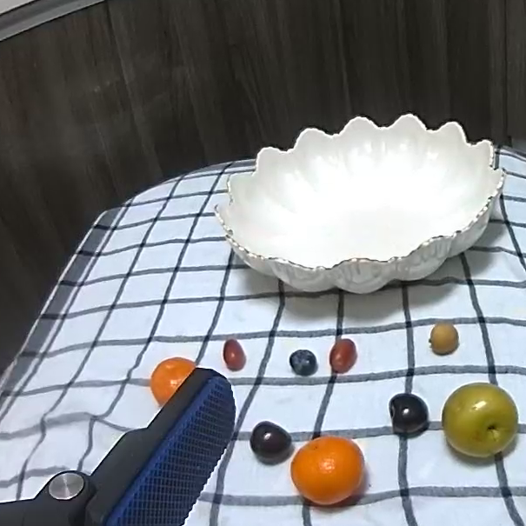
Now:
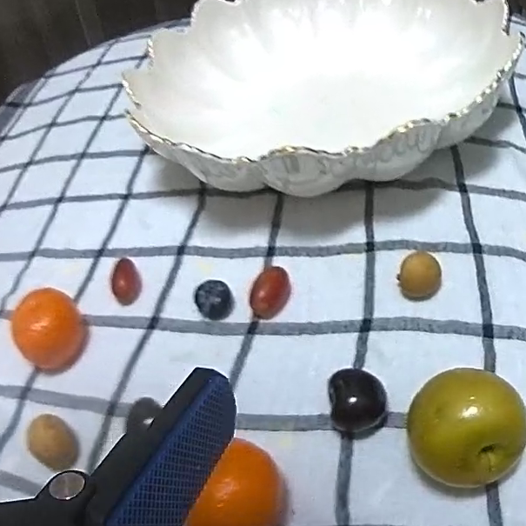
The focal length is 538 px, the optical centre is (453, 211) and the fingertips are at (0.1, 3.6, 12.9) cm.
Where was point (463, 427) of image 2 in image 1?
[475, 412]
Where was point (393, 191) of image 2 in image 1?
[421, 287]
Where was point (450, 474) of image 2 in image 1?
[470, 445]
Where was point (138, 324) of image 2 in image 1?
[247, 382]
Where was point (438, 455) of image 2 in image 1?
[461, 431]
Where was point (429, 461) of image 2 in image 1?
[455, 437]
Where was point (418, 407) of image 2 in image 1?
[447, 406]
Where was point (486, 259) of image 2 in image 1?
[488, 326]
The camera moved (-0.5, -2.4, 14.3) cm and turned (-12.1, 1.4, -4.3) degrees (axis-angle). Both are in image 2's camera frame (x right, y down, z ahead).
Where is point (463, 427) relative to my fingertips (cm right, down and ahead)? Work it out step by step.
Match in image 1: (475, 412)
Lens distortion: significant, but it mostly cancels in the depth
Without the rotation = (475, 412) rotated by (12.1, -1.4, 4.3) degrees = (451, 291)
Shift in y = 291 − 427 = -136 px
Pixels from centre = 291 − 211 = 80 px
Depth = (focal length × move down − pixels from centre × move ahead) ÷ shift = (538 × (-2.4) − 80 × 14.3) ÷ (-136) = (-1291.2 − 1144) ÷ (-136) = -2435.2 ÷ (-136) = 17.9 cm
Right of the camera ≈ 0.3 cm
Down from the camera ≈ 7.6 cm
Offset = (right, down, depth) − fingertips = (0.3, 7.6, 17.9) − (0.1, 3.6, 12.9) = (0.2, 4.0, 5.0) cm
Between the fingers? no
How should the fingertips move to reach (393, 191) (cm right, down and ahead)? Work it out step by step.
Match in image 1: (421, 287)
Lens distortion: small
Without the rotation = (421, 287) rotated by (12.1, -1.4, 4.3) degrees = (407, 170)
Shift in y = 170 − 191 = -21 px
Pixels from centre = 170 − 211 = -41 px
Depth = (focal length × move down − pixels from centre × move ahead) ÷ shift = (538 × (-2.4) − (-41) × 14.3) ÷ (-21) = (-1291.2 − (-586.3)) ÷ (-21) = -704.9 ÷ (-21) = 33.6 cm
Right of the camera = (x − centre x) × depth ÷ focal length = (393 − 453) × 33.6 ÷ 538 = -3.7 cm
Down from the camera = (y − centre y) × depth ÷ focal length = (191 − 211) × 33.6 ÷ 538 = -1.2 cm
Offset = (right, down, depth) − fingertips = (-3.7, -1.2, 33.6) − (0.1, 3.6, 12.9) = (-3.8, -4.8, 20.7) cm
Between the fingers? no
